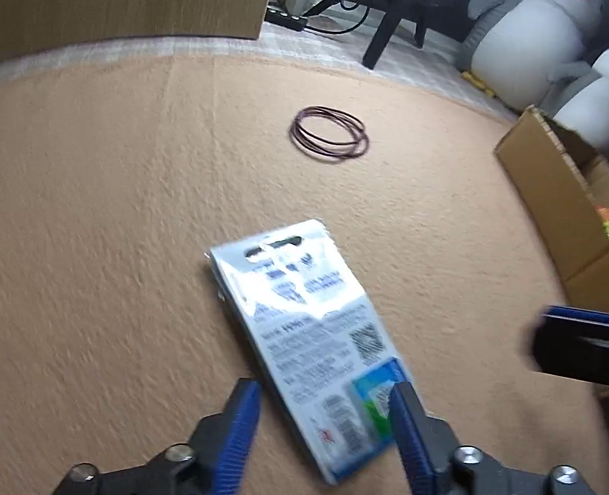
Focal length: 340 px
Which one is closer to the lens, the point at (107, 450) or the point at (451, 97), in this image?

point at (107, 450)

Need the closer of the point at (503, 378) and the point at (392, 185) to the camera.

point at (503, 378)

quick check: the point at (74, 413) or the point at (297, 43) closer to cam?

point at (74, 413)

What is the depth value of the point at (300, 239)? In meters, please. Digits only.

0.158

